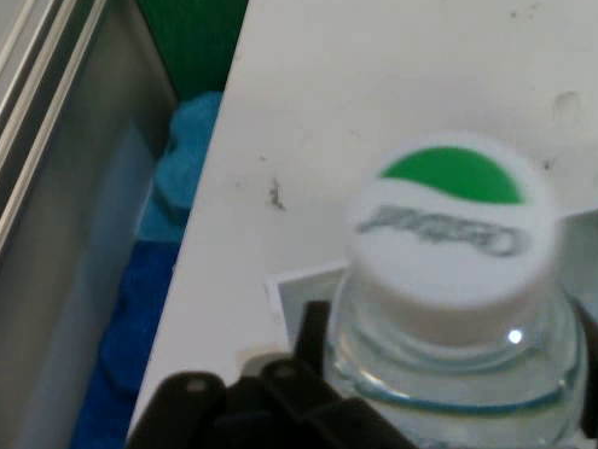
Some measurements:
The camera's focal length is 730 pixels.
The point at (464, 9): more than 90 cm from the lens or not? no
